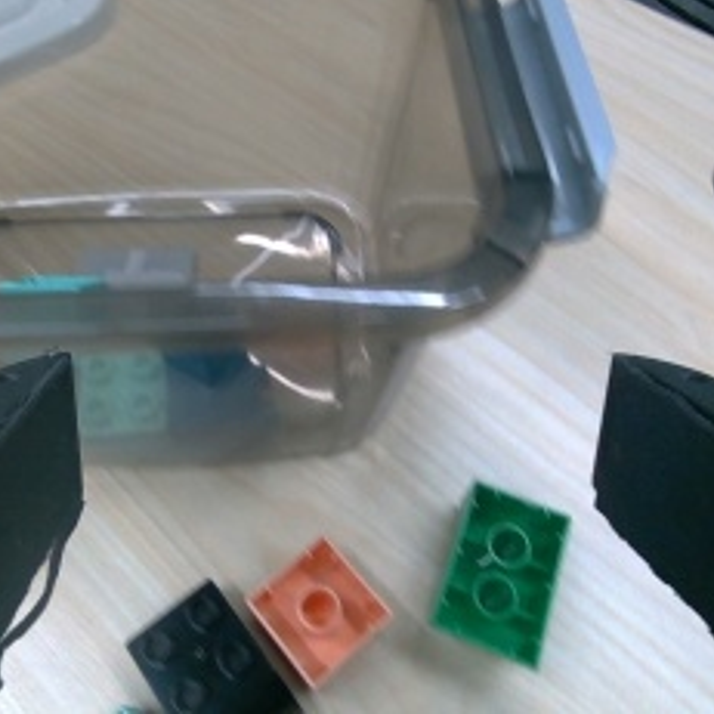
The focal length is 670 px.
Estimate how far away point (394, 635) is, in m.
0.22
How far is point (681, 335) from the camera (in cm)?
26.9
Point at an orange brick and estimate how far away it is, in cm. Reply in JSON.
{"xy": [323, 613], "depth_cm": 20.4}
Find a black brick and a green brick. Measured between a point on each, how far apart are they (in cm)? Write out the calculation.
Black brick: pixel (205, 656), depth ≈ 19.7 cm
Green brick: pixel (499, 570), depth ≈ 21.0 cm
Difference in the image plane ≈ 9.3 cm
Depth difference = 21.0 − 19.7 = 1.3 cm
Straight-line distance = √(difference in the image plane² + depth difference²) = √(9.3² + 1.3²) = 9.4 cm
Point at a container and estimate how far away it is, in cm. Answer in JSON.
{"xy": [468, 282], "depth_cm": 12.8}
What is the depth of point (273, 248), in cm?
29.4
